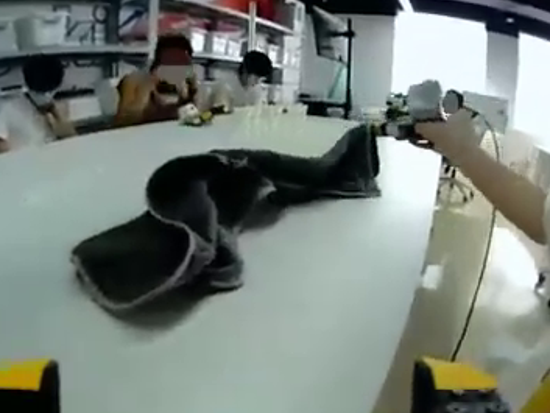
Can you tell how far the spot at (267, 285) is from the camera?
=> The range from the camera to the spot at (267, 285) is 33.5 centimeters.
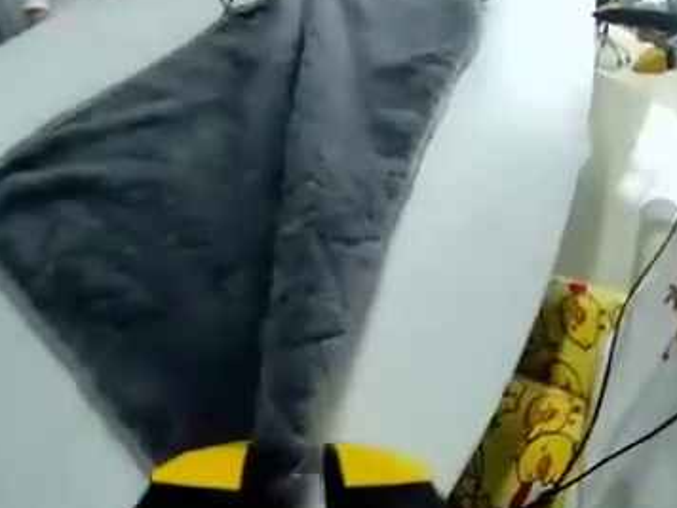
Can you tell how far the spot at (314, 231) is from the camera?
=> The range from the camera to the spot at (314, 231) is 17.7 centimeters.
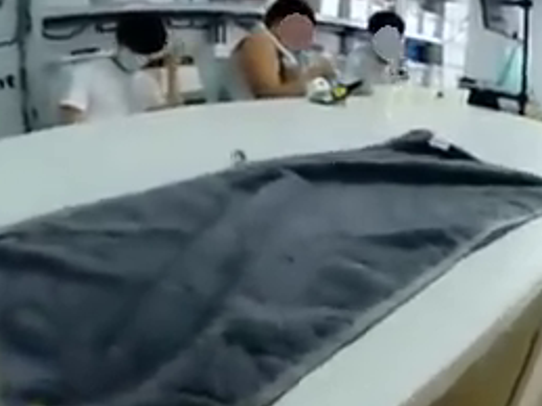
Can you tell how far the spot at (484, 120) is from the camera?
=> The range from the camera to the spot at (484, 120) is 141.7 centimeters.
